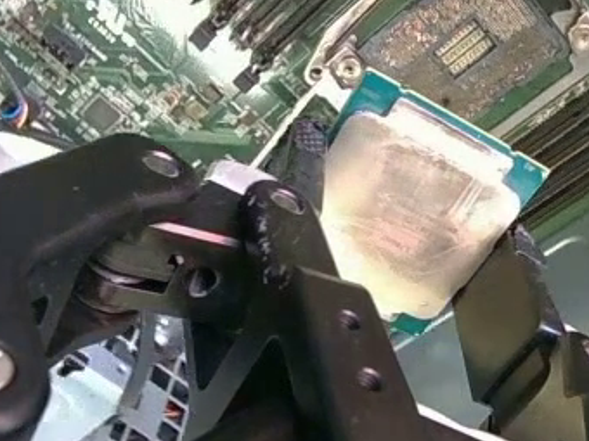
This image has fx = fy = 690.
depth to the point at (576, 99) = 25.2 cm
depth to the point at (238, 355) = 9.9 cm
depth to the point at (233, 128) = 27.5 cm
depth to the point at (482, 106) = 25.6 cm
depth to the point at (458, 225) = 14.6 cm
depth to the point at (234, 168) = 13.0 cm
